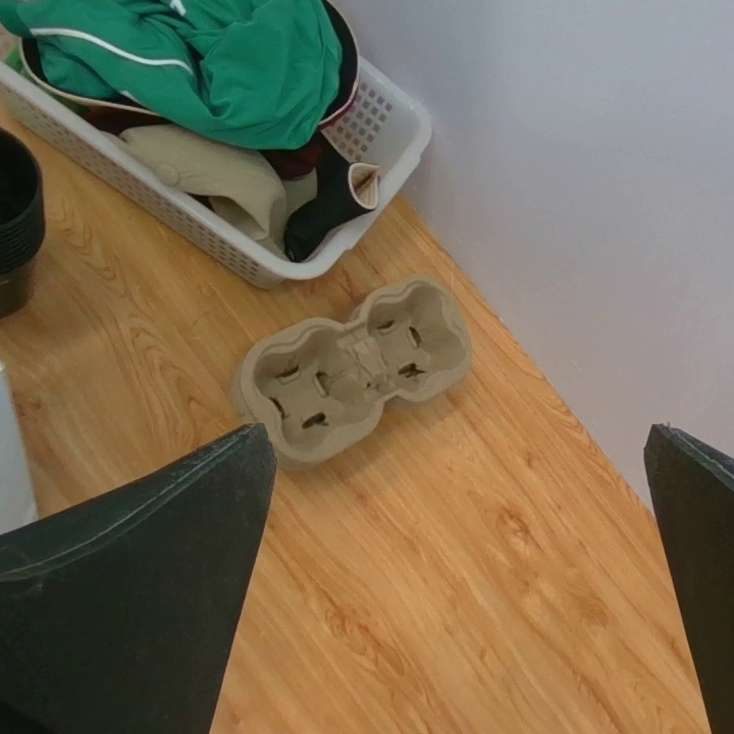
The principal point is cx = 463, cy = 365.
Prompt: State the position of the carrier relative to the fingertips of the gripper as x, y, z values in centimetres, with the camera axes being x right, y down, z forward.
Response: (-8.8, -1.4, 40.0)

